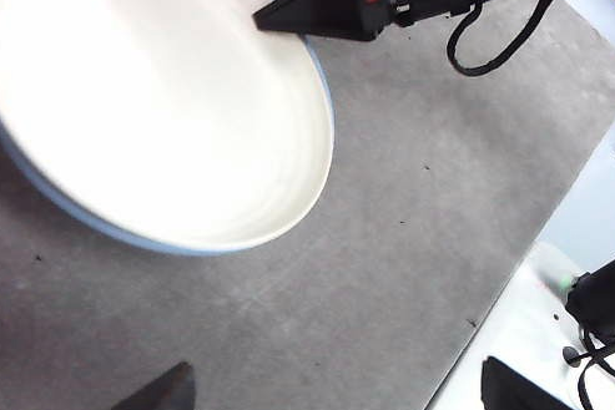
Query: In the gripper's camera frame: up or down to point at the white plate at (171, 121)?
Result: up
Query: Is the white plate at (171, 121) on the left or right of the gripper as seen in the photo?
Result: left
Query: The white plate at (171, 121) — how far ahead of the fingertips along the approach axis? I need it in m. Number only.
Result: 0.253
